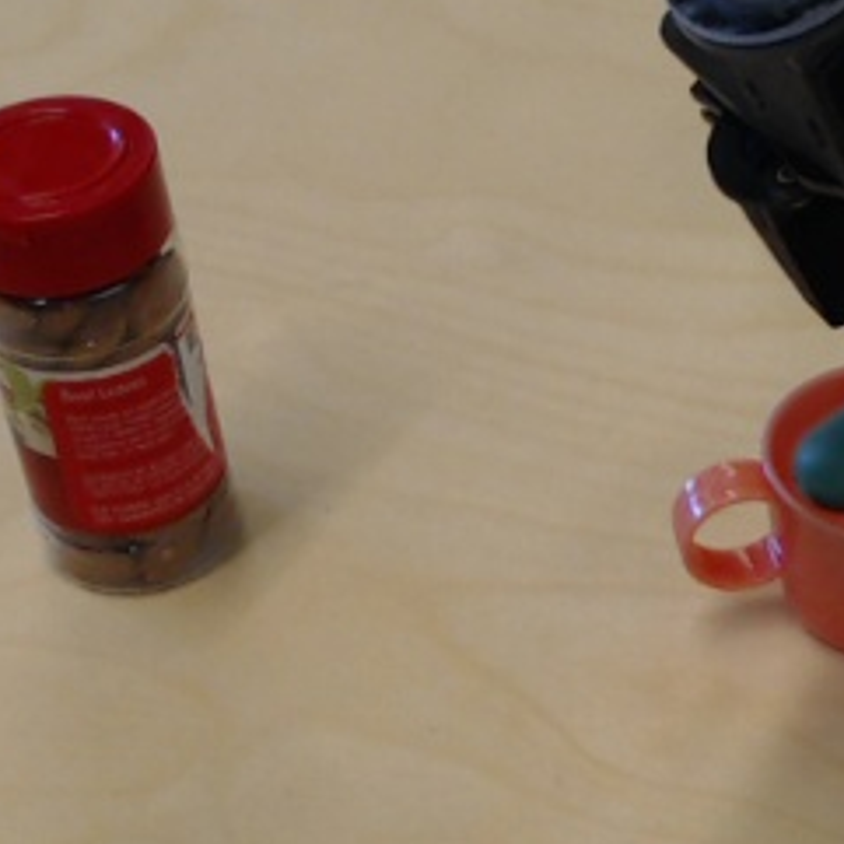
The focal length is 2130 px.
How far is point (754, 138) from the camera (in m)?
0.404
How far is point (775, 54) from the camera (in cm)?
33.5
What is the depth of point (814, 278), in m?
0.434
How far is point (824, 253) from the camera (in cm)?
43.2
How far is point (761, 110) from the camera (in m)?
0.373
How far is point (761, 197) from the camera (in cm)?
40.9
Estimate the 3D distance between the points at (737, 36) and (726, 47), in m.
0.002
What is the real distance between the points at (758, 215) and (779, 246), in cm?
1.0
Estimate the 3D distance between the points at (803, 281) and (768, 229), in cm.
2.0
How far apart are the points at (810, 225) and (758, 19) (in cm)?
9.1
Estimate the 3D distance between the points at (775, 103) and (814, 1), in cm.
3.3
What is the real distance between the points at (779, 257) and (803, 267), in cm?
0.6
